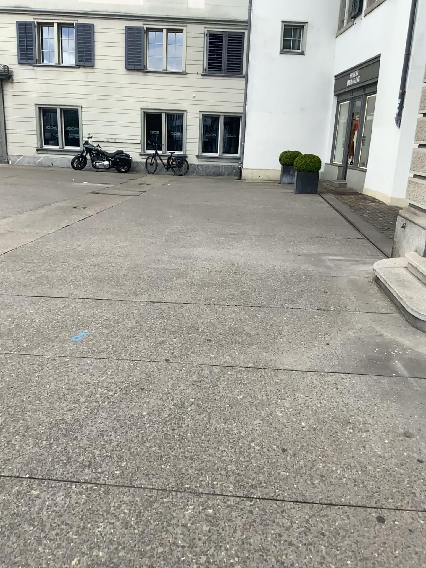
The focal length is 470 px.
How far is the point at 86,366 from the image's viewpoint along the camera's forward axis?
2.93m

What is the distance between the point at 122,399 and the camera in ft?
8.42

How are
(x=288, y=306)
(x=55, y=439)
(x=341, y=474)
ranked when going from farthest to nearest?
1. (x=288, y=306)
2. (x=55, y=439)
3. (x=341, y=474)

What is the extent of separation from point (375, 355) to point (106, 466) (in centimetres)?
195

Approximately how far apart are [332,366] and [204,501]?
4.73ft

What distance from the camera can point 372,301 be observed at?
4.17 metres

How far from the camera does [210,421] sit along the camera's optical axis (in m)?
2.39

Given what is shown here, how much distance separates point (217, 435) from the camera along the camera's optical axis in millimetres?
2285

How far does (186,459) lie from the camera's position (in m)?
2.11

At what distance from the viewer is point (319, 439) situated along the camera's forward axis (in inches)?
89.3

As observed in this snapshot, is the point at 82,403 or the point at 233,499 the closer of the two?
the point at 233,499

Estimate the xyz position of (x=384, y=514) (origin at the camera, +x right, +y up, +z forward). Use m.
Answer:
(0.66, -0.92, 1.82)

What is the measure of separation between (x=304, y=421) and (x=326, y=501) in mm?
550

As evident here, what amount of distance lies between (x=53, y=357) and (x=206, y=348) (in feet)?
3.29

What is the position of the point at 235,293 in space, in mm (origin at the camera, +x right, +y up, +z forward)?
(214, -140, 4367)

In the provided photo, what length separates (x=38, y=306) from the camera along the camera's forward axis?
3.91 metres

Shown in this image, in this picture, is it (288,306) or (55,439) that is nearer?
(55,439)

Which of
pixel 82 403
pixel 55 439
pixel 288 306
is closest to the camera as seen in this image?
pixel 55 439

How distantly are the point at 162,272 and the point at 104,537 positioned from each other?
11.2 feet

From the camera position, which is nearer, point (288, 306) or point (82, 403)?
point (82, 403)

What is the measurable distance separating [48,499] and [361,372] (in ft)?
6.35

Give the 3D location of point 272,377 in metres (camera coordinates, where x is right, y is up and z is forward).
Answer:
(0.37, -0.60, 2.86)

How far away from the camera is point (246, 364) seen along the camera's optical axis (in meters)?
3.02
